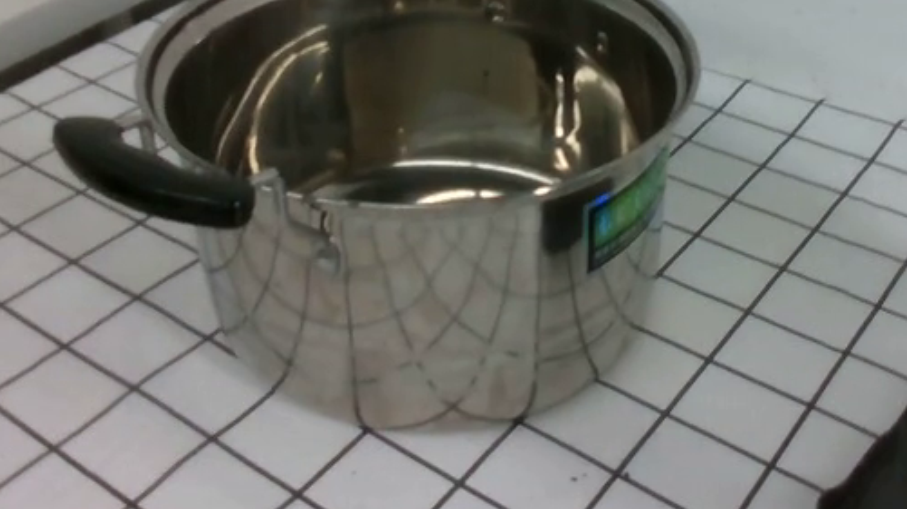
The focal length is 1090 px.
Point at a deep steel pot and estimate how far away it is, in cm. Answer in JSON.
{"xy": [419, 134], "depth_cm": 56.7}
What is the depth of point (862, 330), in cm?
50.8
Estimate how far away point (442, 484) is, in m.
0.431
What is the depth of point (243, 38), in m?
0.487
